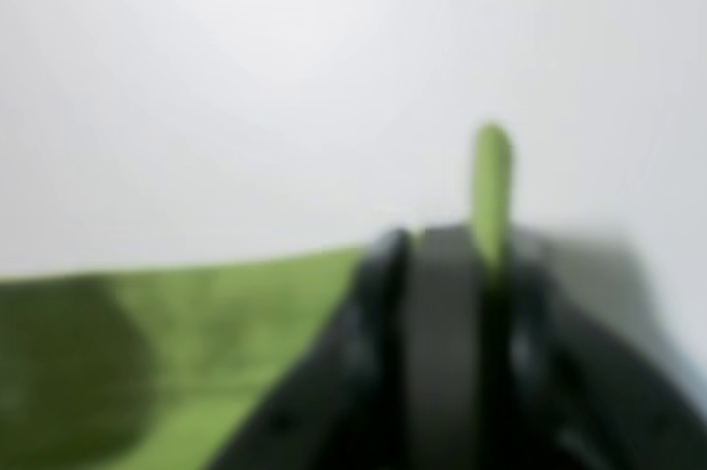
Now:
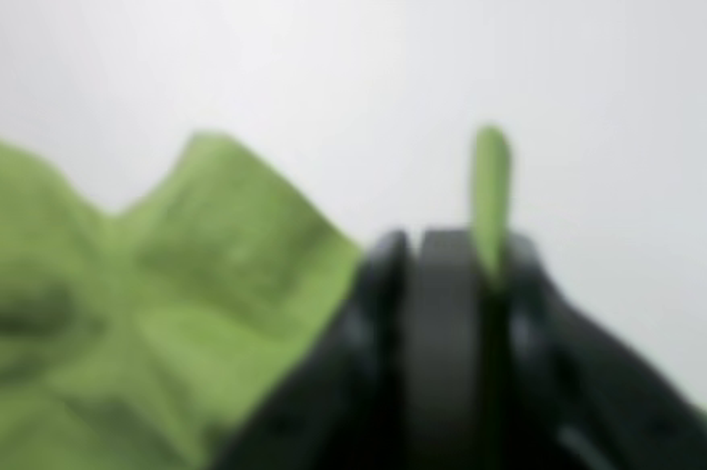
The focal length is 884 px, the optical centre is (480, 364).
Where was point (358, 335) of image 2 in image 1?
on the gripper
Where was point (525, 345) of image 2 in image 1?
on the gripper
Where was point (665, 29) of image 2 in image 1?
[566, 18]
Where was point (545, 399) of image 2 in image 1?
on the gripper
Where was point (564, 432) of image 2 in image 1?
on the gripper
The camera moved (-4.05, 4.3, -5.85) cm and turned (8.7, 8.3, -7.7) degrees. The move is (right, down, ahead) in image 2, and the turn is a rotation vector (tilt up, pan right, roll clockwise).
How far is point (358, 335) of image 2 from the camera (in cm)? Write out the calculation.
Same point in image 1: it moves with the camera, so can't triangulate
Depth: about 9.7 cm
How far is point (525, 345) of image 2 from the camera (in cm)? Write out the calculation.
Same point in image 1: it moves with the camera, so can't triangulate
Depth: about 9.6 cm
